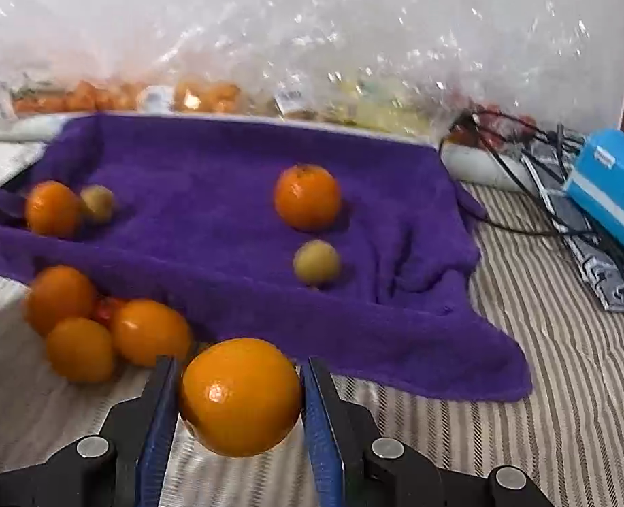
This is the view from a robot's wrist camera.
Tell which is farther away: the spot at (57, 40) or the spot at (140, 461).

The spot at (57, 40).

From the camera, how far is the spot at (114, 452)?

7 centimetres.

Say which is more distant from the camera: the spot at (84, 303) or the spot at (41, 205).

The spot at (41, 205).

From this vantage point, how far off is the spot at (475, 39)?

40 centimetres.

Less than 38 centimetres from the camera: is that where the spot at (77, 362) is?

Yes.

Between the spot at (114, 452) and the spot at (84, 303), what's the distance?

15 centimetres.

The spot at (140, 461) is how far from the spot at (77, 362)?

12 centimetres.

Quick check: how far is the spot at (57, 40) from the spot at (41, 205)?

31 centimetres.

